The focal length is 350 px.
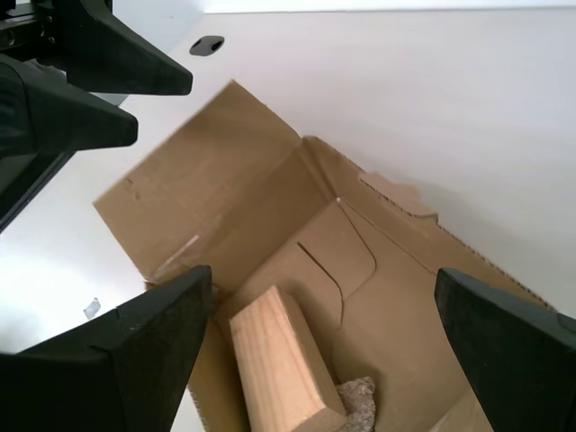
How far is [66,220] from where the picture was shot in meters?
0.609

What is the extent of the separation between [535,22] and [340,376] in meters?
0.462

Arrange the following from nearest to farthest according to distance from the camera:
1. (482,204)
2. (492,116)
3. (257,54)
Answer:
(482,204) < (492,116) < (257,54)

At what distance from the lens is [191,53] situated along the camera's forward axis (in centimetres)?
75.1

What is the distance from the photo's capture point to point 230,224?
32.5 cm

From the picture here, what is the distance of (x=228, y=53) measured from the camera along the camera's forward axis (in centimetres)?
68.4

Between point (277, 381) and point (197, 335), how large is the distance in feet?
0.621

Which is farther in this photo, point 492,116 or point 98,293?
point 98,293

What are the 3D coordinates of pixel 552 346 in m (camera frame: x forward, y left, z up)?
(0.064, -0.048, -0.024)

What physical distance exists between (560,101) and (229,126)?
13.09 inches

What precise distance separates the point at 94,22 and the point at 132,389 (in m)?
0.187

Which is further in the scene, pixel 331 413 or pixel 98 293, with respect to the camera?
pixel 98 293

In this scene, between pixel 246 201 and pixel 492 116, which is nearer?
pixel 246 201

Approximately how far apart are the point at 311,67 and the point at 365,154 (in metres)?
0.217

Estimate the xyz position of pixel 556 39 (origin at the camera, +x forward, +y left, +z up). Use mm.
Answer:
(392, -296, 201)

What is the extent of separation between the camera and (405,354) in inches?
11.24

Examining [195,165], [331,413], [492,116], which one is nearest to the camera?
[331,413]

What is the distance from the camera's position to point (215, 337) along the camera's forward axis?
0.343 meters

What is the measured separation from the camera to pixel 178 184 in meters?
0.288

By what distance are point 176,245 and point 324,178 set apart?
15.8 centimetres

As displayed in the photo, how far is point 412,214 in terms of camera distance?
0.223 meters

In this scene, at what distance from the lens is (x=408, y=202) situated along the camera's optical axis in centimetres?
23.1

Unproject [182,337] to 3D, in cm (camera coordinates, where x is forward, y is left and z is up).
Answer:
(8.4, 2.7, -2.9)
